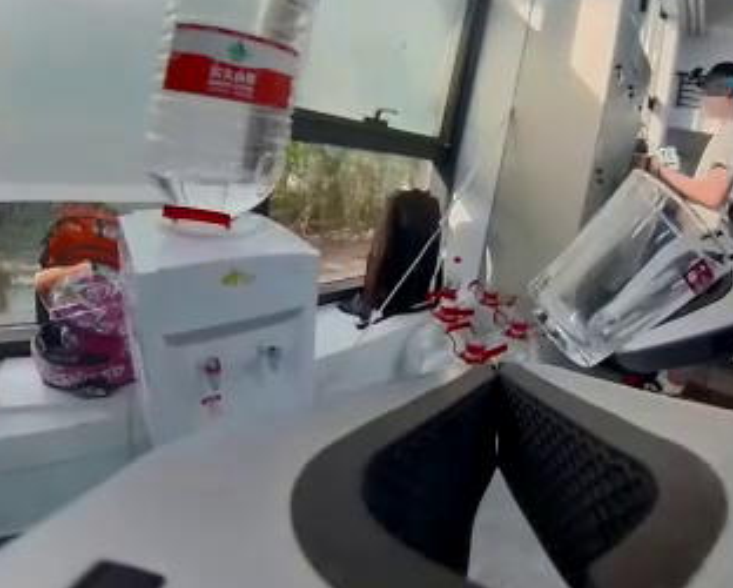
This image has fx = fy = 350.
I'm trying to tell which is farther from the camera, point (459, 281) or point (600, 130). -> point (459, 281)
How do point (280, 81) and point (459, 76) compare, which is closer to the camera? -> point (280, 81)
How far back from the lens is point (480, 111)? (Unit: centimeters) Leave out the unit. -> 144.2
